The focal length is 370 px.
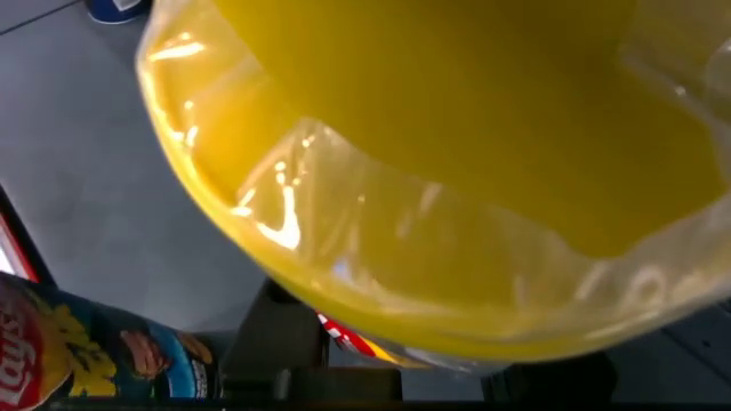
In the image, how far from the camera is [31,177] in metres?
0.305

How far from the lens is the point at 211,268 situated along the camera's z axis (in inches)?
10.54

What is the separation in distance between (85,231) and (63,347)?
19.5 centimetres

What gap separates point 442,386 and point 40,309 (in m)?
0.199

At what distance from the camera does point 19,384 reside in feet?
0.339

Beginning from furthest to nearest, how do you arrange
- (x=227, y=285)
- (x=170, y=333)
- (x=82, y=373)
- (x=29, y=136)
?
(x=29, y=136)
(x=227, y=285)
(x=170, y=333)
(x=82, y=373)

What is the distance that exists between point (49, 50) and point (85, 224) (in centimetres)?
22.1

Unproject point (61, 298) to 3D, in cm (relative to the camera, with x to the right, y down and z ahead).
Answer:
(-11.7, 3.5, 14.4)

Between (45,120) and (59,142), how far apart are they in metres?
0.034

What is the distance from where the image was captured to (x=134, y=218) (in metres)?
0.287

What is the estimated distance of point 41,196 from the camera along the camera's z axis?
297mm

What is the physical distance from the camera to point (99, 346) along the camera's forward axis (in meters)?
0.144

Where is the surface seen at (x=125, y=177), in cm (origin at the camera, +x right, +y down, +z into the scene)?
(-19.6, -2.3, 30.5)

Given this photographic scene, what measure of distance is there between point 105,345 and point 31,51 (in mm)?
390

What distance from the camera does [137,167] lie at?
0.310 m

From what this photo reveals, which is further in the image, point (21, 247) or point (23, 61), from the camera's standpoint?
point (23, 61)

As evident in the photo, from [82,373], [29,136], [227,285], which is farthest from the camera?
[29,136]

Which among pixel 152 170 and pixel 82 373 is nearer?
pixel 82 373

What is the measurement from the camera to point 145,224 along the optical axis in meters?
0.285

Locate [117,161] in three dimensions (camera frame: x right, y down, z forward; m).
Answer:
(-0.208, -0.037, 0.313)

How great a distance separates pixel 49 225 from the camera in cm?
28.4

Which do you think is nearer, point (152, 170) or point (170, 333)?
point (170, 333)

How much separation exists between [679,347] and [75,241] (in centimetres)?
42.5
